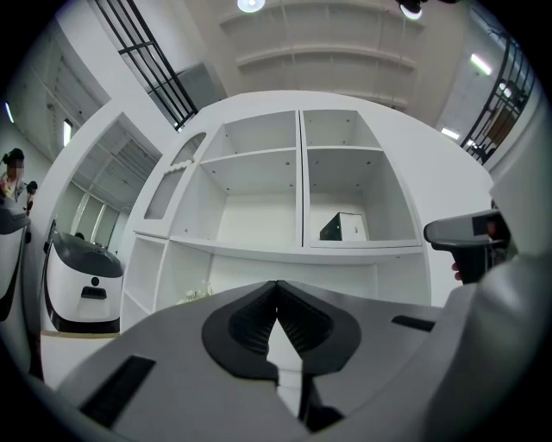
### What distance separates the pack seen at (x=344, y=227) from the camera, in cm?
30.2 centimetres

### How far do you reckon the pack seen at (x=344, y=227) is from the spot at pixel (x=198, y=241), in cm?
38.3 centimetres

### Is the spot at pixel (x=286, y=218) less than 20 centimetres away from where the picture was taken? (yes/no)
No

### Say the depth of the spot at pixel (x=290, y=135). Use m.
0.622 metres

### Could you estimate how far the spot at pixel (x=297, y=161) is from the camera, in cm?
36.0 centimetres

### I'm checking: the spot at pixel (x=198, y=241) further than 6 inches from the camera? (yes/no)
Yes

